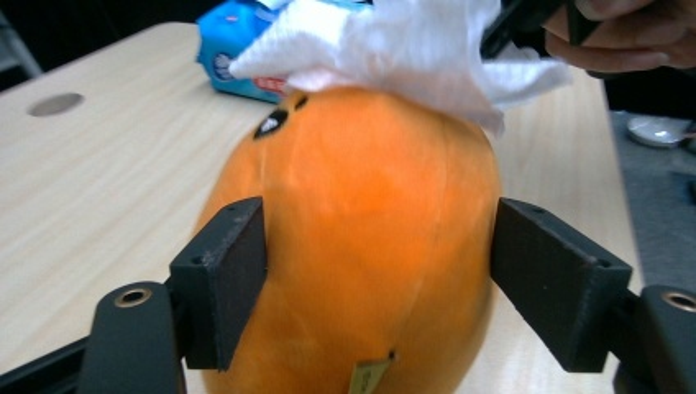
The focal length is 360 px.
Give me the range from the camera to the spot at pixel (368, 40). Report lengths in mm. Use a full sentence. From where the picture was taken, the spot at pixel (368, 40) is about 102 mm away.
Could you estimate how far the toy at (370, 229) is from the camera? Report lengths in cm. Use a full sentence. The distance between the lens and the toy at (370, 229) is 8.0 cm.
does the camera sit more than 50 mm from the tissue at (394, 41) yes
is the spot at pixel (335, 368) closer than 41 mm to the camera no
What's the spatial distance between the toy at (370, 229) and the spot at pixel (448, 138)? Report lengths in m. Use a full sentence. The toy at (370, 229) and the spot at pixel (448, 138) are 0.033 m apart.
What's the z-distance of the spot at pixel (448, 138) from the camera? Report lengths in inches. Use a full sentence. The range from the camera to the spot at pixel (448, 138) is 3.6 in.
